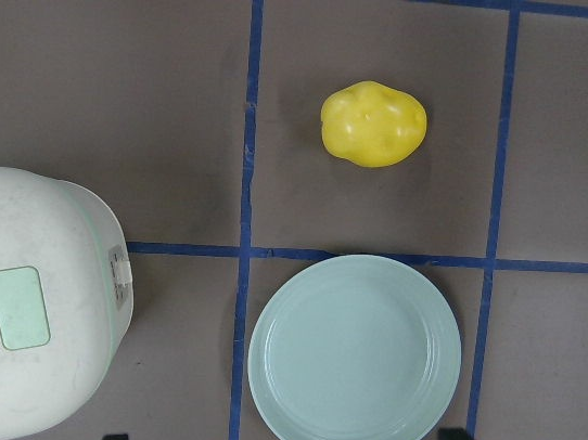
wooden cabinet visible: N
